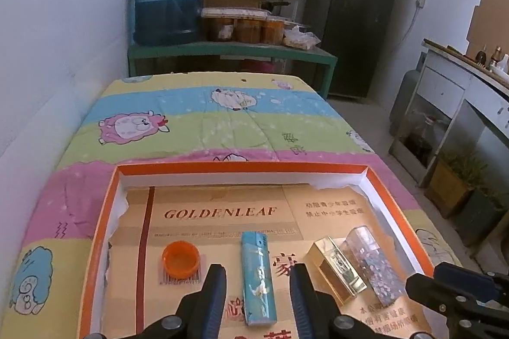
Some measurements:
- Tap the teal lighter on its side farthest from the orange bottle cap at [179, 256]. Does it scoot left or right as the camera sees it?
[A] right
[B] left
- [B] left
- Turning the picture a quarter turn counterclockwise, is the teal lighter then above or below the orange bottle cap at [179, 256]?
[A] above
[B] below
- [A] above
